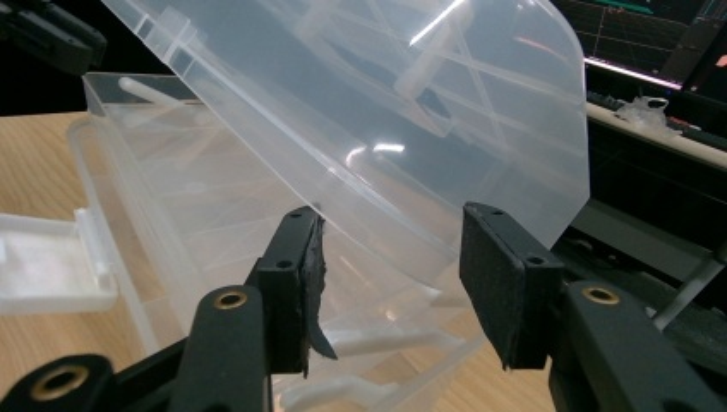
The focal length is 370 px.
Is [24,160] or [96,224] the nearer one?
[96,224]

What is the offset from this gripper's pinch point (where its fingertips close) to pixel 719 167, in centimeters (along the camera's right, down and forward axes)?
(81.2, -9.5, 74.2)

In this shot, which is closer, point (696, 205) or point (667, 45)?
point (667, 45)

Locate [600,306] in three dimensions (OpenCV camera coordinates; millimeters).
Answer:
(42, 18, 65)

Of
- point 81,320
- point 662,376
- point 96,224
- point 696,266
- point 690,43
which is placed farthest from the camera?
point 696,266

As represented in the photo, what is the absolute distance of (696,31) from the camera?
1.188m

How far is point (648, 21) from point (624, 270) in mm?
1153

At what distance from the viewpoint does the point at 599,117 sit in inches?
40.71

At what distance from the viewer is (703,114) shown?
4.088 ft

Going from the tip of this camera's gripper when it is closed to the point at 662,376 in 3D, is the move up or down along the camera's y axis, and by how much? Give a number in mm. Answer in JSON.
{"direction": "down", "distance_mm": 17}

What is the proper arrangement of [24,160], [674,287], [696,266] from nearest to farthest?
1. [24,160]
2. [696,266]
3. [674,287]

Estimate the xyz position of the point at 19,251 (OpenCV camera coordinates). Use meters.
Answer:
(-0.177, 0.024, 0.191)

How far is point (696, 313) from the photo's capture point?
168.4 cm

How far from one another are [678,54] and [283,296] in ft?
5.428

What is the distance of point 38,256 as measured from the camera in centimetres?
19.5

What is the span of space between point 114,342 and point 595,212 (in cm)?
168.1

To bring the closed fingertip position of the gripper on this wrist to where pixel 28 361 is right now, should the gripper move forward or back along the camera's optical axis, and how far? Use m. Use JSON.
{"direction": "forward", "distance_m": 0.123}

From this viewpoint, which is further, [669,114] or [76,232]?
[669,114]

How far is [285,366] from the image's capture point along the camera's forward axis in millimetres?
77

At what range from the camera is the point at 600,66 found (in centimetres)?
136.1

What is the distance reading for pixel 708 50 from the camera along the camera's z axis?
1188 mm

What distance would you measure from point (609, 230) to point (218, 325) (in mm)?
1769

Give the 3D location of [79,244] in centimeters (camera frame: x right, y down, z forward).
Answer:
(-16.4, 2.2, 21.4)

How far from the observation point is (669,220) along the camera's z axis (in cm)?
152.8

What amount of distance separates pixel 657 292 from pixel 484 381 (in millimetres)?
1918

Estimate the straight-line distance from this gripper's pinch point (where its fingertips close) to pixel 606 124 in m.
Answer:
1.070

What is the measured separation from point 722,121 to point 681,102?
0.129m
